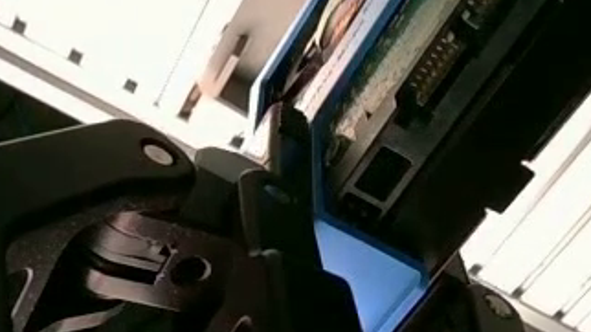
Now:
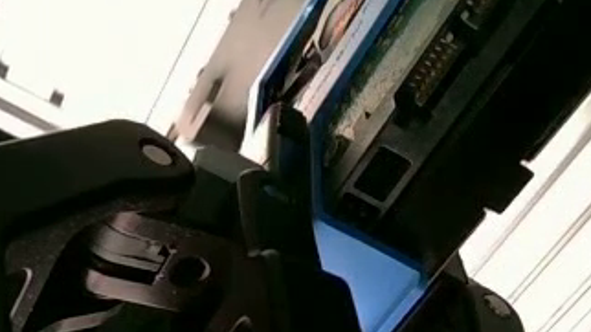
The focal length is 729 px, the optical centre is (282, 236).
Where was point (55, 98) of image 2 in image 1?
[74, 56]
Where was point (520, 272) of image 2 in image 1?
[551, 238]
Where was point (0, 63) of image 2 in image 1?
[18, 19]
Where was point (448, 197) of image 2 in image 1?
moved
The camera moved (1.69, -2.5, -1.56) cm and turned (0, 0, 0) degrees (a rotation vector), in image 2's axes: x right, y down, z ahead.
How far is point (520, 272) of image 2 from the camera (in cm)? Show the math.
Same point in image 1: (551, 238)
Lens distortion: small
Without the rotation = (551, 238) rotated by (0, 0, 0) degrees = (551, 238)
Shift in y = 238 - 272 = -34 px
Pixels from centre = 238 - 236 = 2 px
Depth = (focal length × move down - pixels from centre × move ahead) / shift = (729 × (-2.5) - 2 × (-1.56)) / (-34) = (-1822.5 - (-3.12)) / (-34) = -1819.38 / (-34) = 53.5 cm
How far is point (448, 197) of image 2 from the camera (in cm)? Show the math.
Same point in image 1: it moved, so can't triangulate
Depth ≈ 13.1 cm
